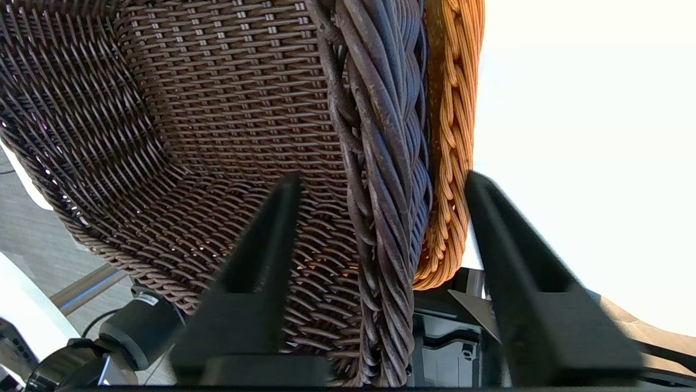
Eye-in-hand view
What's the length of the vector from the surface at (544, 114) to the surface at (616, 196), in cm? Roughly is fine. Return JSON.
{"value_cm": 8}
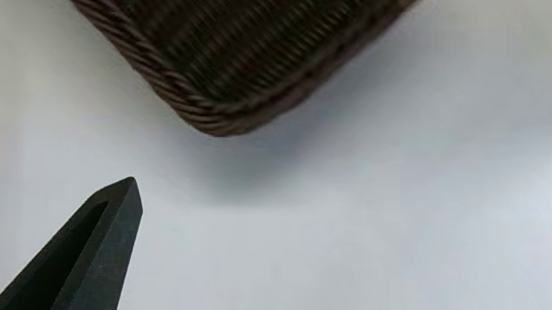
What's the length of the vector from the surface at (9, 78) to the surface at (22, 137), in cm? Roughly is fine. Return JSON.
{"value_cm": 5}
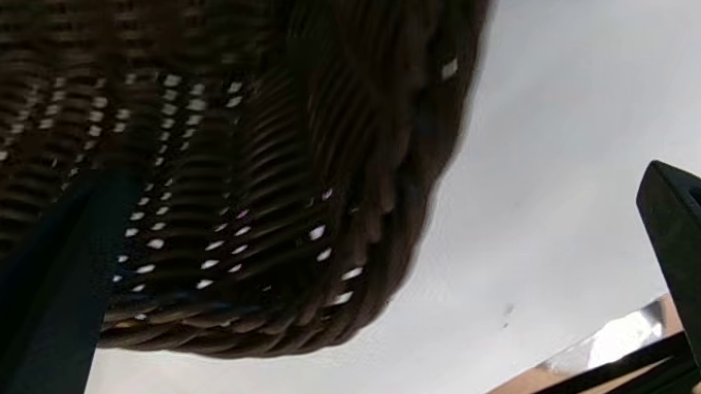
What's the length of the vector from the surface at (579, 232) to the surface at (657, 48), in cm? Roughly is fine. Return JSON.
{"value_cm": 8}
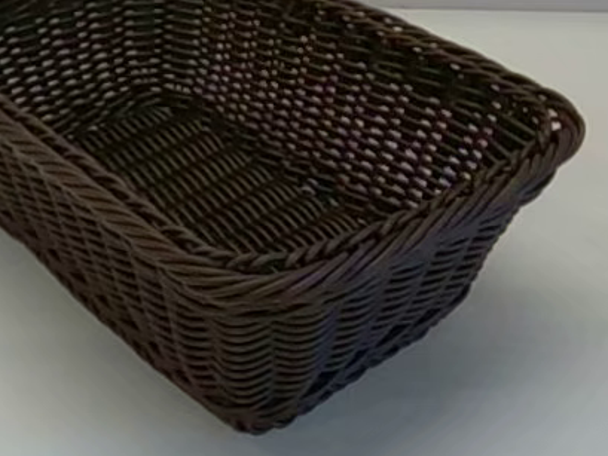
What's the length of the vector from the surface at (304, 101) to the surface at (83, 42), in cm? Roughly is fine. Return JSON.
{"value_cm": 13}
